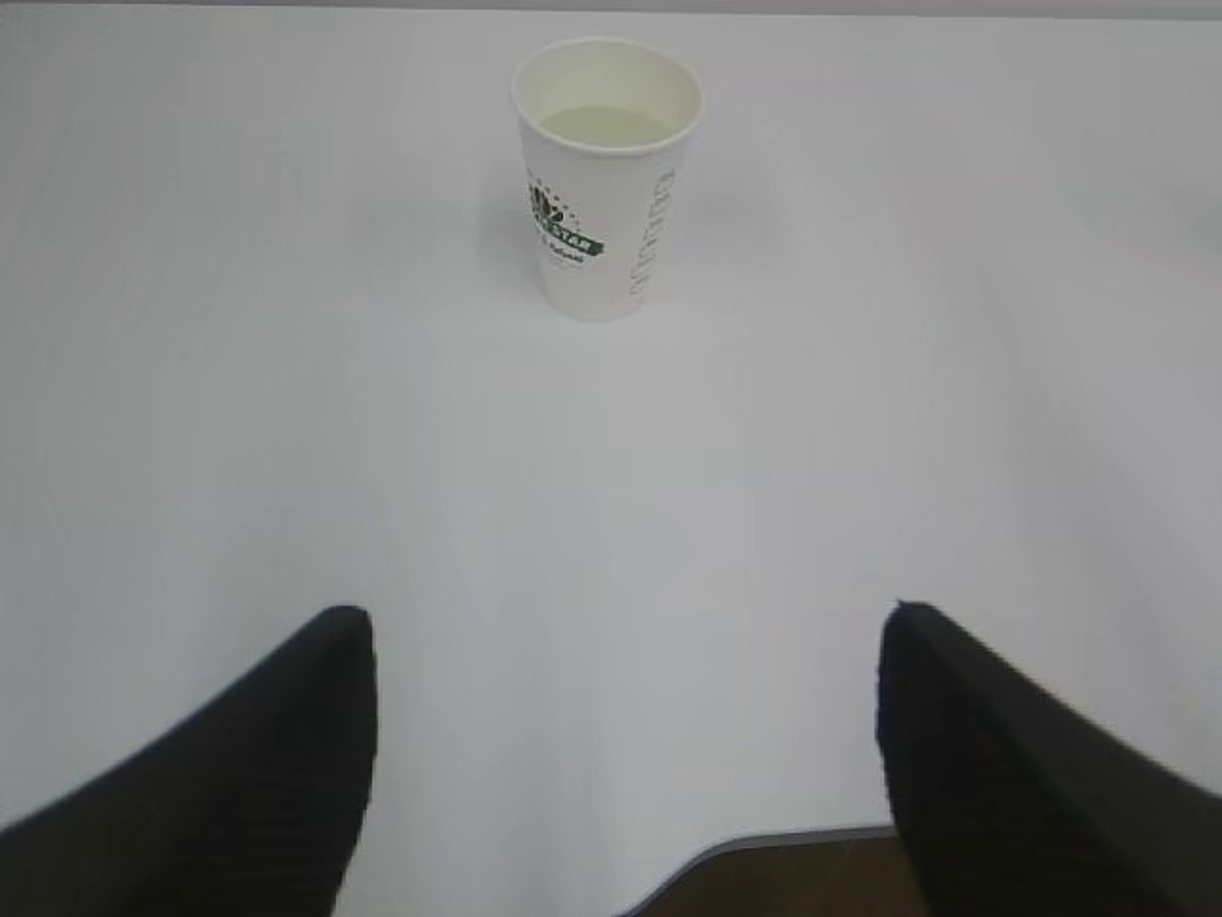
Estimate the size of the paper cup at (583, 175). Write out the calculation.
Actual span ≈ 12.5 cm
Opposite edges: (548, 293), (624, 40)
Span in the image = √((624 - 548)² + (293 - 40)²) = 264 px
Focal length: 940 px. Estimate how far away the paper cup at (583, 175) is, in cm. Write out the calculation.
Depth = focal length · actual span / span in the image = 940 · 12.5 / 264 = 44.5 cm
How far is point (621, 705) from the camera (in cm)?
36.0
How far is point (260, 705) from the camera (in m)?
0.090
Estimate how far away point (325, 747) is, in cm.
9.8
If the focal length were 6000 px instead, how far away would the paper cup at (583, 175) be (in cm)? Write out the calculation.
Depth = focal length · actual span / span in the image = 6000 · 12.5 / 264 = 284.1 cm
